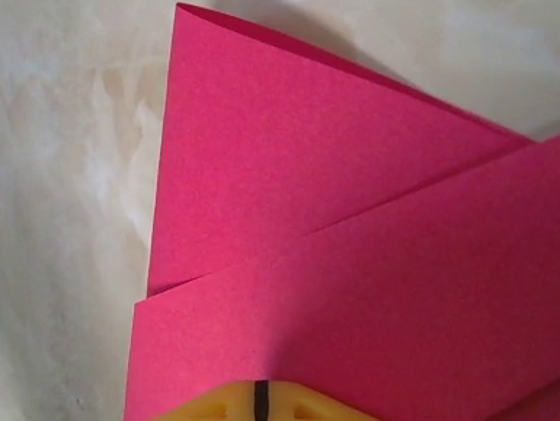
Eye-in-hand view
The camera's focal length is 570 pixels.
- the pink paper at pixel column 450, row 300 depth value: 6.7 centimetres.
- the pink paper at pixel column 450, row 300 side-to-side offset relative to the gripper: Right by 2.1 centimetres.
- wrist-cam vertical offset from the gripper axis to the pink paper at pixel column 450, row 300: Up by 3.2 centimetres.
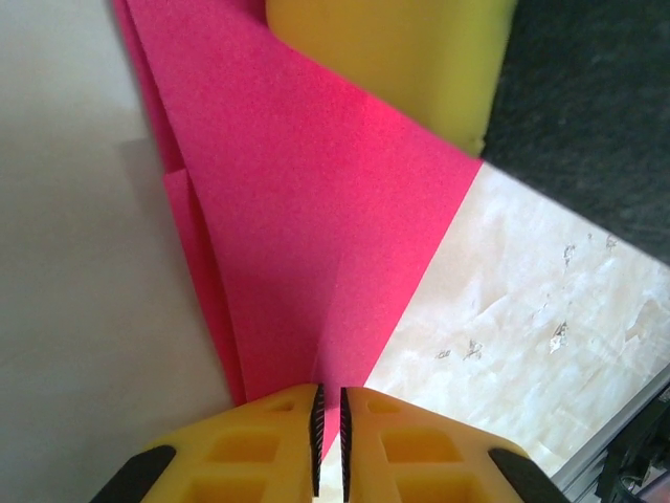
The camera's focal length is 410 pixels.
- the paper at pixel column 329, row 198 depth value: 8.0 centimetres.
- wrist-cam vertical offset from the gripper axis to the paper at pixel column 329, row 198: Up by 4.6 centimetres.
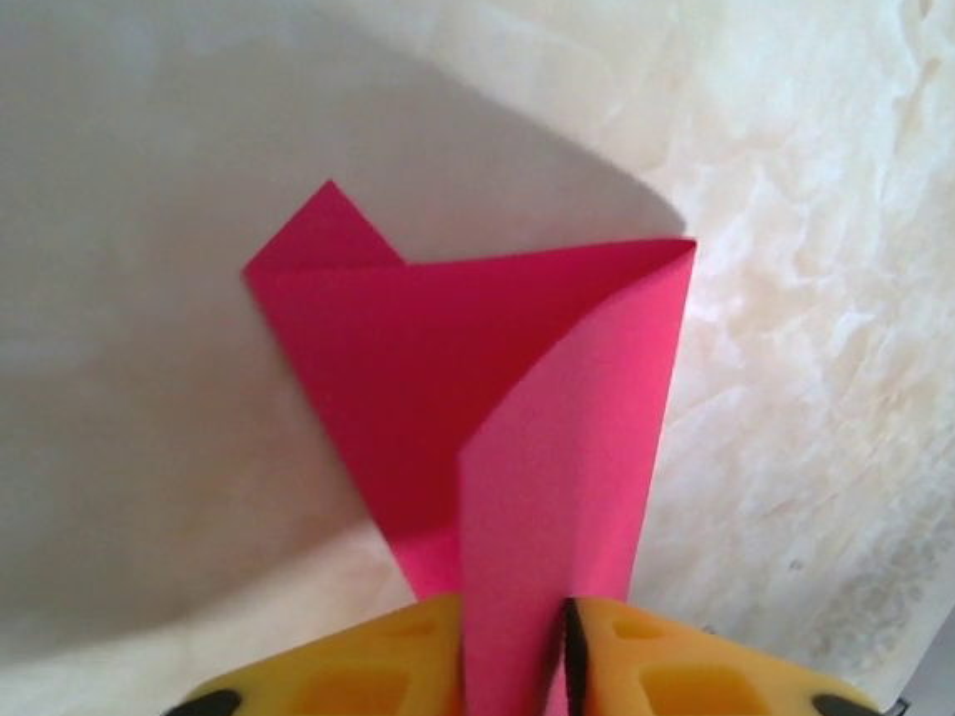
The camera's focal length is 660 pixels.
- the paper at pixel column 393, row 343 depth value: 8.7 centimetres.
- wrist-cam vertical offset from the gripper axis to the paper: Up by 3.9 centimetres.
